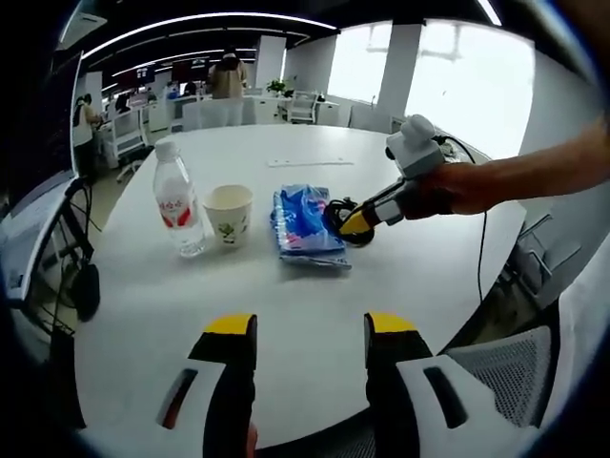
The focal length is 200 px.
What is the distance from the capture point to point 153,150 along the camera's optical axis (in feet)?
2.003

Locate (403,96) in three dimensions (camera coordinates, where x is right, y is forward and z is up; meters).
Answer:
(1.417, 2.347, 1.989)

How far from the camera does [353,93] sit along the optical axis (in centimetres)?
337.3

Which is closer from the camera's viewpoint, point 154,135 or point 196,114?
point 196,114

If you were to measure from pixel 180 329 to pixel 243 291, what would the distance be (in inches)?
3.92

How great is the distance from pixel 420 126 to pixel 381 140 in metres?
1.030

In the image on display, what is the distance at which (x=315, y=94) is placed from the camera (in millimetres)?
3010

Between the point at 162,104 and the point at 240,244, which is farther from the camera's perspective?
the point at 162,104

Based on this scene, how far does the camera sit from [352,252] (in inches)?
12.85

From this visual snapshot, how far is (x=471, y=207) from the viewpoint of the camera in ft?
0.636

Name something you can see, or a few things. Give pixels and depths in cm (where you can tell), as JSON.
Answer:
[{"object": "black cable coil", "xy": [341, 212]}, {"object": "thin white strip", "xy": [305, 161], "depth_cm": 60.3}, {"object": "grey office chair", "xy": [496, 371]}, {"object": "round white table", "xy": [315, 286], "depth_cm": 26.5}, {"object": "paper cup", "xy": [230, 212], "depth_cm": 24.4}, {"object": "clear water bottle", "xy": [177, 200]}]

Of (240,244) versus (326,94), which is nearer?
(240,244)

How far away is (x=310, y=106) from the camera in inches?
122.46

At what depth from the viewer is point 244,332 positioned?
0.083 metres

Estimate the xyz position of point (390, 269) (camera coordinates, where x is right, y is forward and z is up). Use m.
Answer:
(0.130, 0.306, -0.068)

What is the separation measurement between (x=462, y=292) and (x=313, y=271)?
280 millimetres

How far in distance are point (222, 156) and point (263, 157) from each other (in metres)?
0.141

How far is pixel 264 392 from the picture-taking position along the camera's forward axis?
14.9 centimetres
